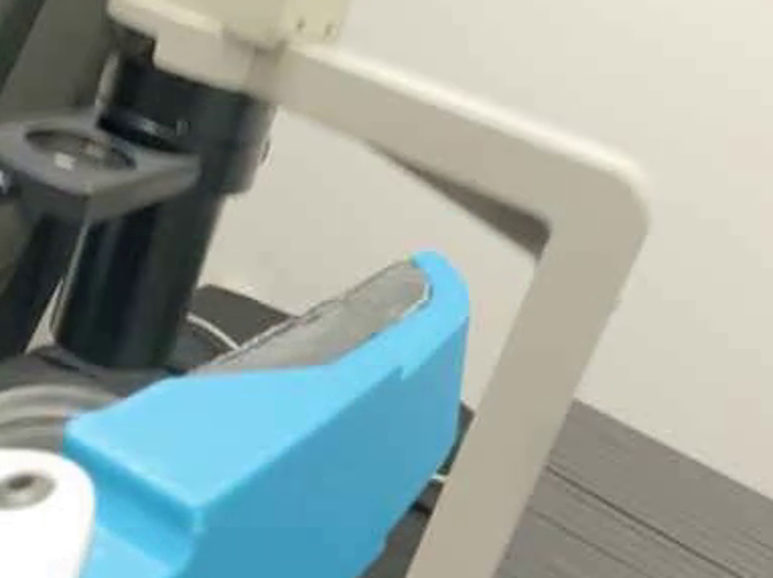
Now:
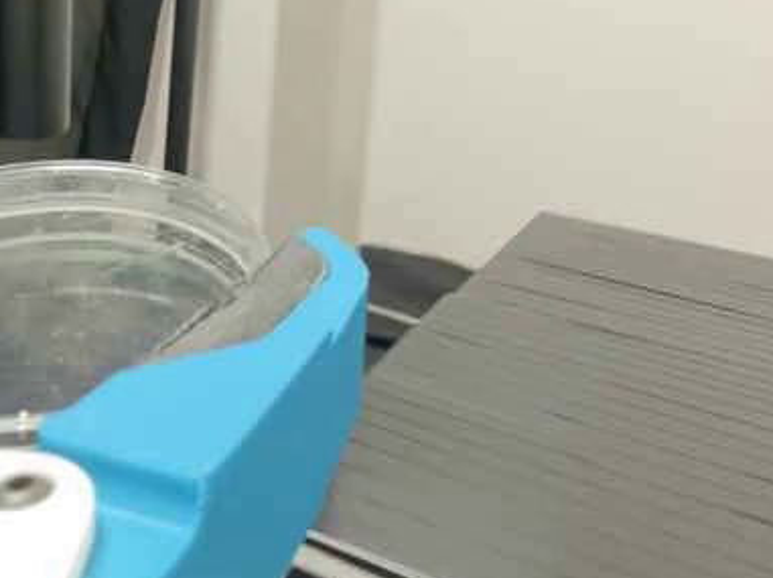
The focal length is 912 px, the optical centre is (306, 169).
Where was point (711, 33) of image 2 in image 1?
[741, 221]
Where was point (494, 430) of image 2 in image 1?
out of view
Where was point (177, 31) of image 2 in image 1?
hidden
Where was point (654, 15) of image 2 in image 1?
[689, 188]
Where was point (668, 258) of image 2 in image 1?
[685, 487]
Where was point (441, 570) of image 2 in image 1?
out of view
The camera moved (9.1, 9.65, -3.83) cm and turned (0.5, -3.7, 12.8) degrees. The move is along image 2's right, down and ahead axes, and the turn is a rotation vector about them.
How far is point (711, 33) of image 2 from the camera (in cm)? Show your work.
In image 1: (741, 221)
Lens distortion: small
Corrected for the turn = (741, 221) rotated by (-0.5, 3.7, -12.8) degrees = (817, 123)
Parallax in x = 817 - 711 = 106 px
Pixels from centre = 817 - 306 = 511 px
Depth = (focal length × move right - pixels from centre × move ahead) / parallax = (912 × 9.1 - 511 × (-3.83)) / 106 = (8299.2 - (-1957.13)) / 106 = 10256.33 / 106 = 96.8 cm
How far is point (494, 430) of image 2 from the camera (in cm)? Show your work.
In image 1: out of view, so can't triangulate
Estimated depth ≈ 37.8 cm
